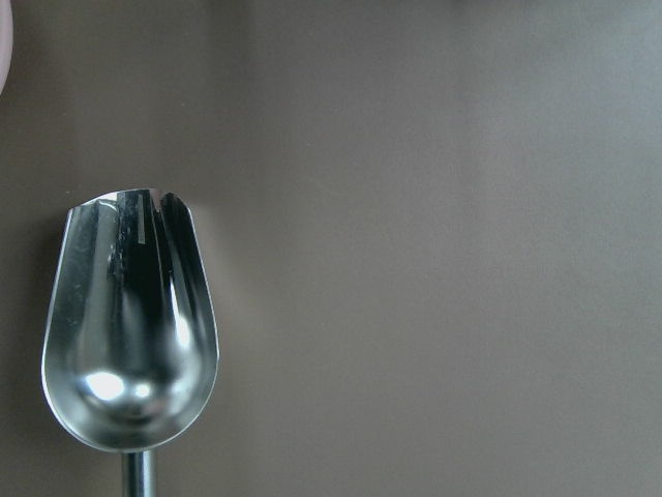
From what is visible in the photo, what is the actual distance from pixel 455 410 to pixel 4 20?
332mm

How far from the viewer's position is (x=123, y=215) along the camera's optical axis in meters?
0.28

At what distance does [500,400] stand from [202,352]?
7.58 inches

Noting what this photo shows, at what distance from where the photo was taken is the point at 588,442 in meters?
0.32

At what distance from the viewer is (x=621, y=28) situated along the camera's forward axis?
29.3 cm

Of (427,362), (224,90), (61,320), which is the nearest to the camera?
(61,320)

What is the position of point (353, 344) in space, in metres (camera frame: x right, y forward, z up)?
(0.013, 0.305, -0.062)

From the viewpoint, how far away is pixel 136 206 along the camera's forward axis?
0.914 feet

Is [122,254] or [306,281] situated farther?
[306,281]

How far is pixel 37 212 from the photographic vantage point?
0.946 ft

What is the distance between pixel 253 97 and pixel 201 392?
0.575ft

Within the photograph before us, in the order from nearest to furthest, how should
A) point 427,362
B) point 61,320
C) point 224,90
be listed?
point 61,320, point 224,90, point 427,362

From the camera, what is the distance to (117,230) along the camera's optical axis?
0.904 ft

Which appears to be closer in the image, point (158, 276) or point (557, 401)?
point (158, 276)

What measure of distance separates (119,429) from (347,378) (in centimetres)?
13.5

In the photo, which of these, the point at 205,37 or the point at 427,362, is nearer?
the point at 205,37

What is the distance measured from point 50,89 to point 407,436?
30.7 cm

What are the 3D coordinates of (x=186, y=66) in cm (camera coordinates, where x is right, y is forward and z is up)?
(-8.6, 28.4, 10.7)

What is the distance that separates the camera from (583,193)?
0.30 m

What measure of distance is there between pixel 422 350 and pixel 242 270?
0.12 metres

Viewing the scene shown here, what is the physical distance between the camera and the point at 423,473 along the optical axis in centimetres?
31.5

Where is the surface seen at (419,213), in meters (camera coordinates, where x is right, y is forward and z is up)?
(0.054, 0.299, 0.021)

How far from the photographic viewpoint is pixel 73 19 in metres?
0.28
